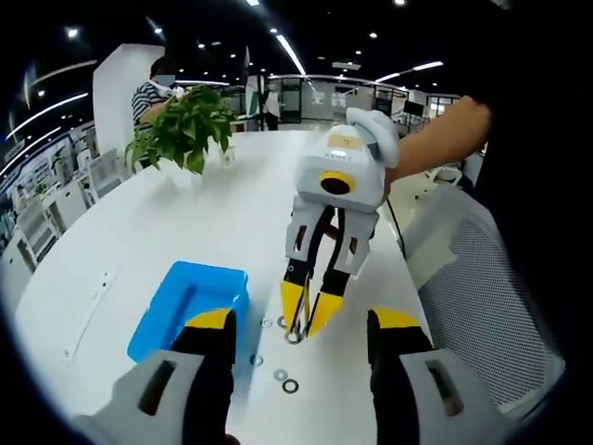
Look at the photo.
Pixel [291, 73] vs pixel [422, 136]: is the first one nearer the camera?
[1] No [2] Yes
1
Along the viewing direction, how far away is pixel [336, 113]?
[1] 537.2 centimetres [2] 983.4 centimetres
1
Pixel [169, 223]: less than 20 centimetres from camera?
[1] Yes [2] No
2
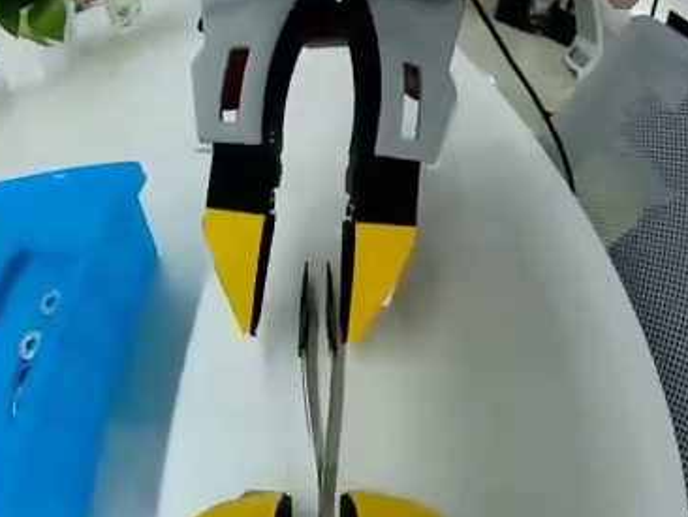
Pixel [600, 134] vs pixel [279, 87]: is the first one nearer the camera?
[1] Yes [2] No
2
Along the viewing direction, how far away is pixel [493, 275]?
[1] 19.3 centimetres [2] 12.4 centimetres
1
Pixel [205, 109]: less than 6 centimetres from camera?
[1] No [2] Yes
1
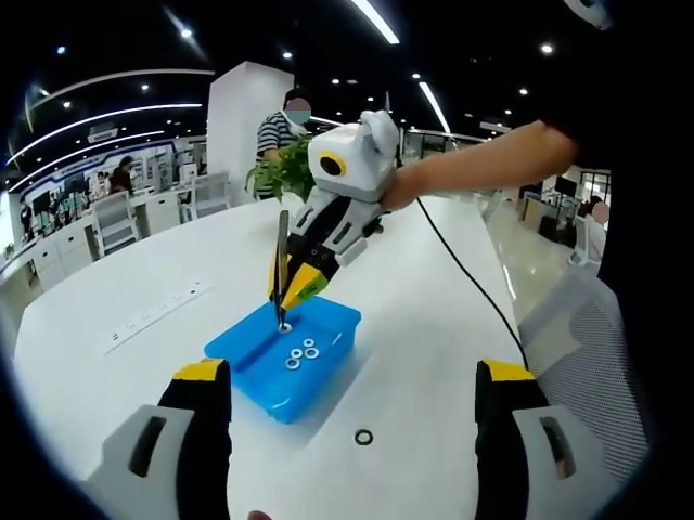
Pixel [528, 364] vs pixel [220, 108]: is the first one nearer the camera?
[1] No [2] Yes
2
Along the viewing direction, how far away is pixel [215, 314]?
[1] 33.3 centimetres [2] 15.4 centimetres
1
Pixel [547, 269]: less than 100 centimetres from camera?
[1] No [2] Yes
1
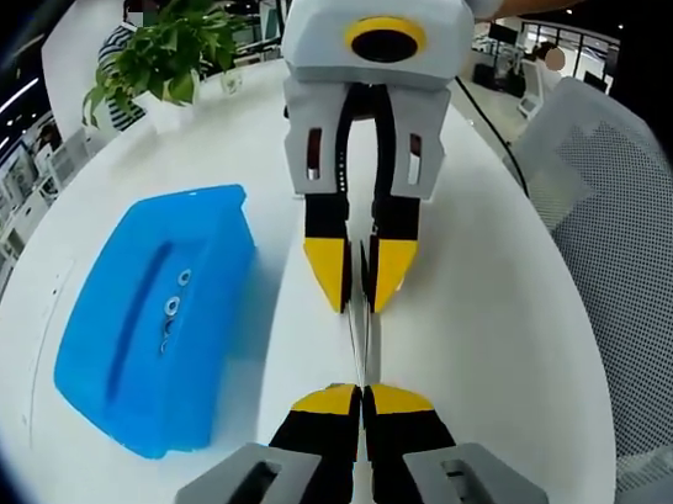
Pixel [556, 189] vs pixel [206, 210]: is the first one nearer the camera?
[1] No [2] Yes
1
Along the viewing direction, how far away is pixel [409, 113]?
[1] 2.4 centimetres [2] 5.2 centimetres [3] 11.3 centimetres
3
Pixel [414, 367]: less than 10 centimetres from camera?
[1] Yes [2] No
2
